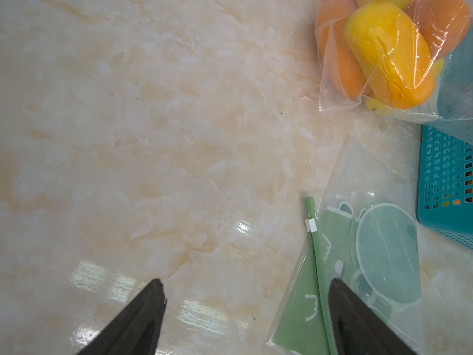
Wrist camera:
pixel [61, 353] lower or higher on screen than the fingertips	Lower.
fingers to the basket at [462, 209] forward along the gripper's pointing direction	5.7 in.
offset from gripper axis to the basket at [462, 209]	Right by 10.1 in; down by 2.5 in.
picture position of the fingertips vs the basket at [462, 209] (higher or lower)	Lower.
